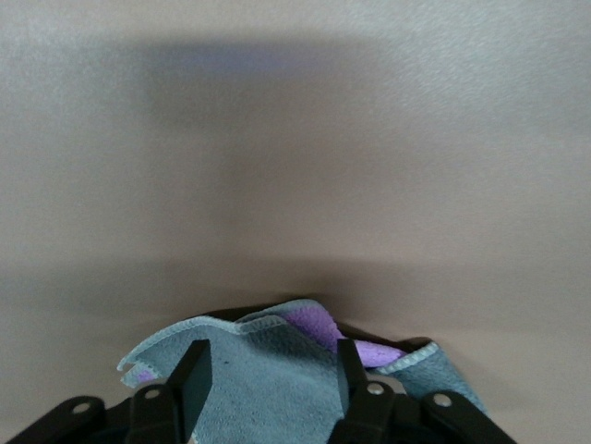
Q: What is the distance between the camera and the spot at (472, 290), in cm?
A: About 17.4 cm.
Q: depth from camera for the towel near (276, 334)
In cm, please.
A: About 16.8 cm.
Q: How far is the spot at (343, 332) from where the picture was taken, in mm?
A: About 190 mm.
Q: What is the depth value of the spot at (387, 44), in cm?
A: About 13.6 cm.
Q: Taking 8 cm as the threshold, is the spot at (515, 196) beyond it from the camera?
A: Yes.
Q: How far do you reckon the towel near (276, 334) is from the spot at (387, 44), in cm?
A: About 13.2 cm.
